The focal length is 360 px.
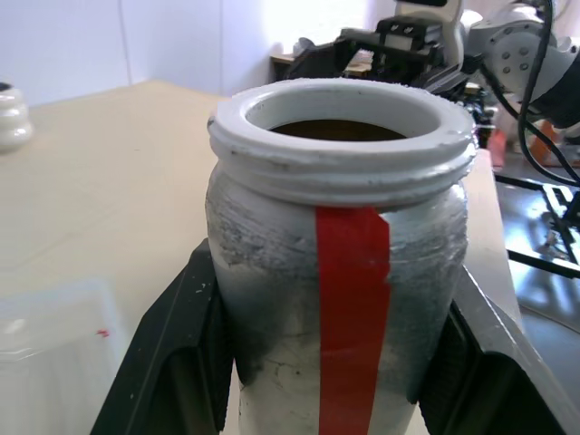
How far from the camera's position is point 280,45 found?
44.54 inches

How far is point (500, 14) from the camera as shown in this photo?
0.803ft

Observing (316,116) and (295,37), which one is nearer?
(316,116)

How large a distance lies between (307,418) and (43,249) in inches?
12.79

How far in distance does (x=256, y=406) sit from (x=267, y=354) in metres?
0.020

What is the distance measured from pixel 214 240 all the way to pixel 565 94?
340 mm

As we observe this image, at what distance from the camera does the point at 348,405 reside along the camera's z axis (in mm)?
66

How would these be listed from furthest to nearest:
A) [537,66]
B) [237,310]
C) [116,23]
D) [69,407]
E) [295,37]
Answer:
[295,37]
[116,23]
[537,66]
[69,407]
[237,310]

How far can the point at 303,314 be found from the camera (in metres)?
0.057

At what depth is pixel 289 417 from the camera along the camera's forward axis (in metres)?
0.071

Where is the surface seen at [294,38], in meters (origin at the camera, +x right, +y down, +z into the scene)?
(0.021, -0.598, 1.186)

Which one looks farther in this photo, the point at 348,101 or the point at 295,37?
the point at 295,37

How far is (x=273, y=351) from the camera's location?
64 millimetres

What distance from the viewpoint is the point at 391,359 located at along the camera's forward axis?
0.061 metres

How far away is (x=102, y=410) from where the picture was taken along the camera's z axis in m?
0.055

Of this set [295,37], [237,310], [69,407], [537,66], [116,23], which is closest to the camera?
[237,310]

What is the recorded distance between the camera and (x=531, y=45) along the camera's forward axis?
27.2 centimetres

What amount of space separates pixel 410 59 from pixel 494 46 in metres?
0.074

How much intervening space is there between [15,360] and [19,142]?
39.4 cm

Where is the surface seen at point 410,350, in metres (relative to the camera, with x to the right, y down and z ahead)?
(0.021, 0.023, 0.062)

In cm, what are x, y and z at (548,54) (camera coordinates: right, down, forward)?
(20.1, -12.7, 27.4)

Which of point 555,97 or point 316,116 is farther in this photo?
point 555,97
